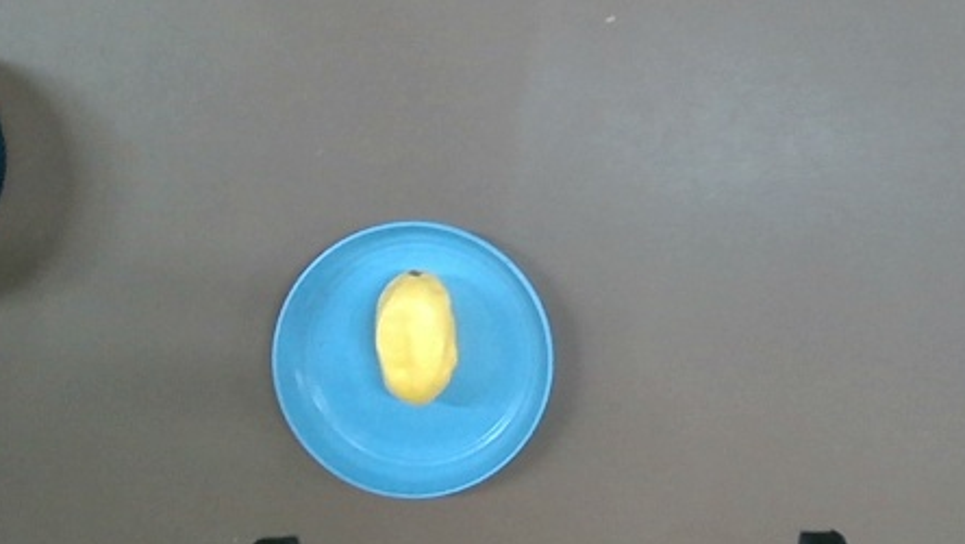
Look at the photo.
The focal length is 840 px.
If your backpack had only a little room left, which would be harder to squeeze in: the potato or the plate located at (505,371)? the plate
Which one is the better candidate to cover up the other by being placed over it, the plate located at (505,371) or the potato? the plate
